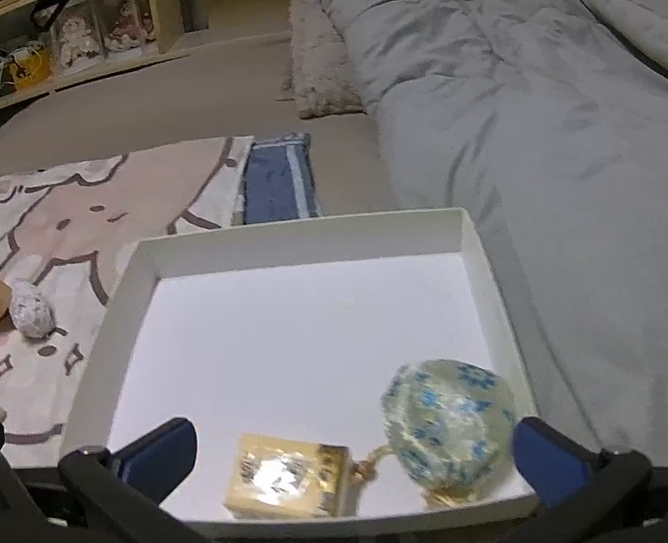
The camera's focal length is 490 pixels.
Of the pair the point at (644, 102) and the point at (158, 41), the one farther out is the point at (158, 41).
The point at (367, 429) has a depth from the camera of 33 centimetres.
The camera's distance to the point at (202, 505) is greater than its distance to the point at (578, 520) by 24 centimetres.
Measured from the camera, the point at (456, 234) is 45 centimetres away.
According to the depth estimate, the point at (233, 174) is 62 centimetres from the camera.
